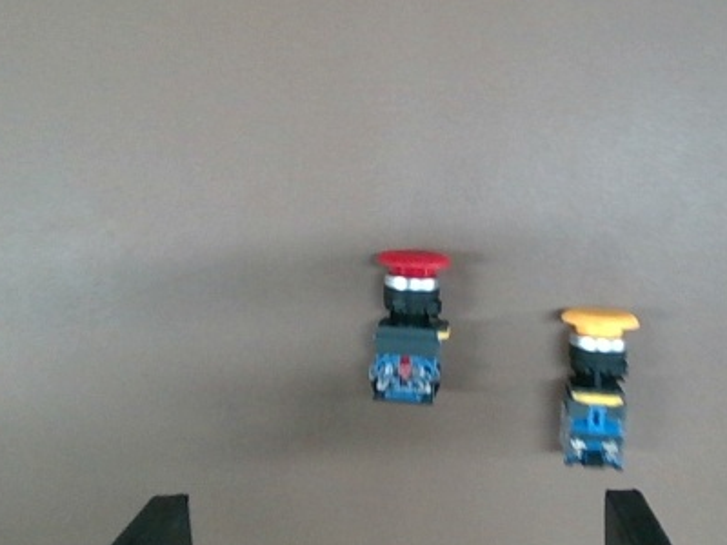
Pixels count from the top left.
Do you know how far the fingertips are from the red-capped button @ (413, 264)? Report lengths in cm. My estimate: 20.3 cm.
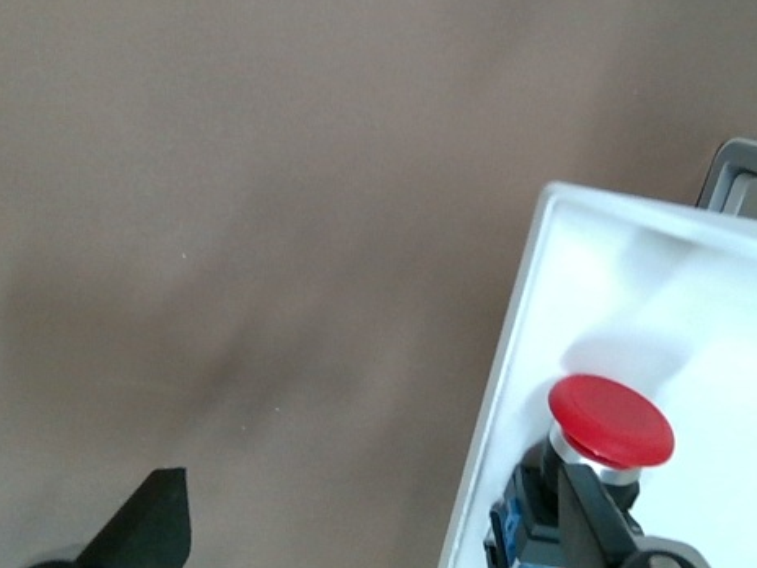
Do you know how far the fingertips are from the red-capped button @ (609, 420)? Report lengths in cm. My estimate: 7.0 cm.
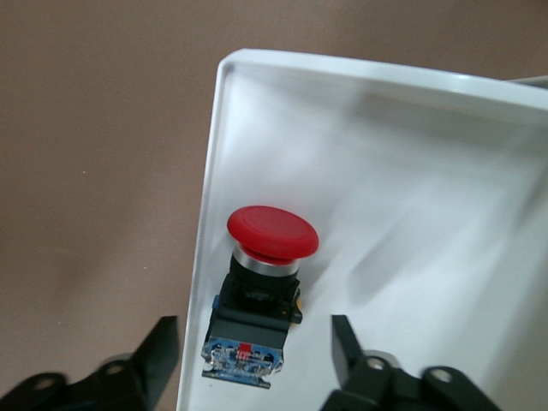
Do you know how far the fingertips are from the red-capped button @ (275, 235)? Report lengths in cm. My estimate: 6.0 cm.
